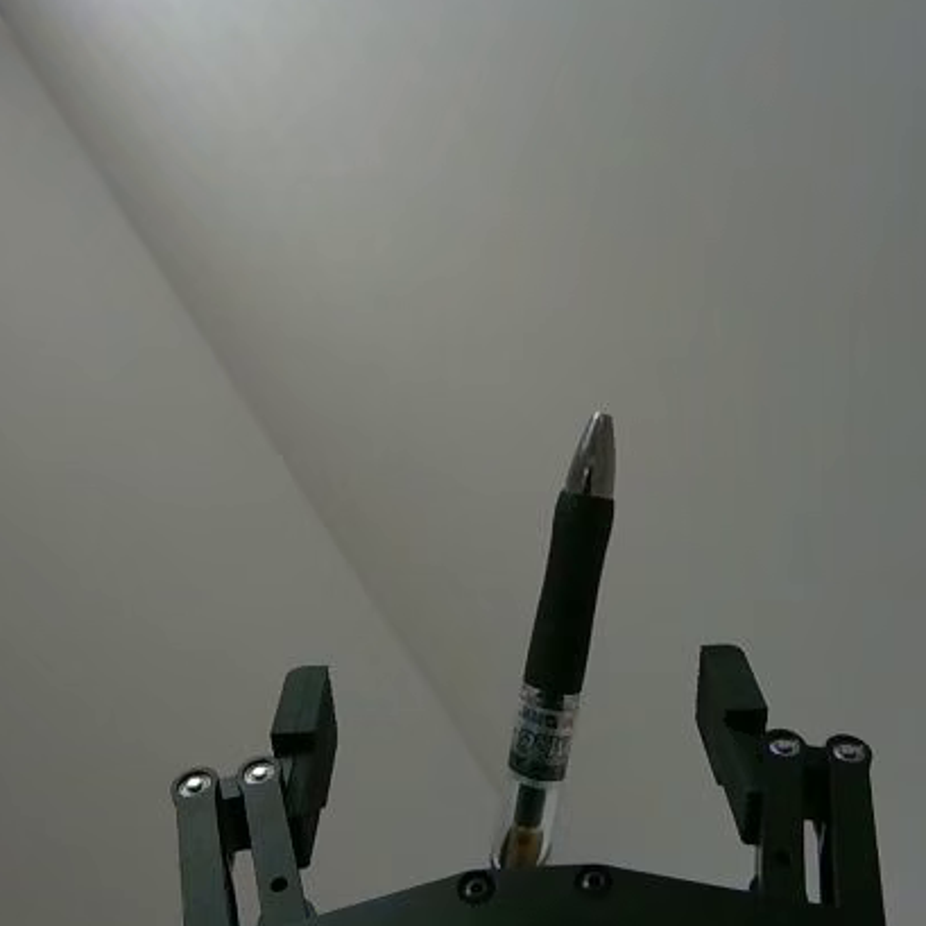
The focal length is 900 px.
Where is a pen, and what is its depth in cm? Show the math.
Location: (558, 650)
Opposite edges: (533, 636), (588, 647)
Span in pixels = √((588 - 533)² + (647 - 636)²) = 56 px
Physical span ≈ 1.1 cm
Depth = focal length · physical span / span in pixels = 900 · 1.1 / 56 = 17.7 cm
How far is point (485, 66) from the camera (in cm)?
39.0
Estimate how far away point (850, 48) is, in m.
0.261
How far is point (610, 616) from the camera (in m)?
0.513
